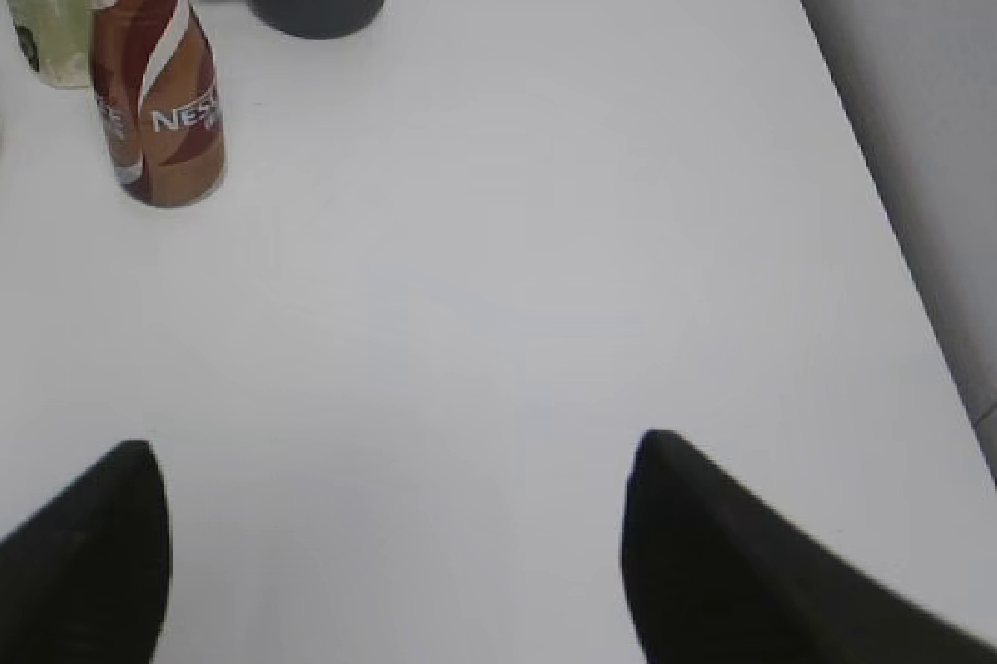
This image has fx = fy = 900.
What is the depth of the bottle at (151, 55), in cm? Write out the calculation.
Actual span: about 5.2 cm
Opposite edges: (90, 64), (208, 48)
Apparent span = sqrt((208 - 90)^2 + (64 - 48)^2) = 119 px
Distance = focal length * actual span / apparent span = 900 * 5.2 / 119 = 39.3 cm
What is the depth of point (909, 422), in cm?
41.0
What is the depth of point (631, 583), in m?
0.118
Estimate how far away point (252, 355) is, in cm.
40.5
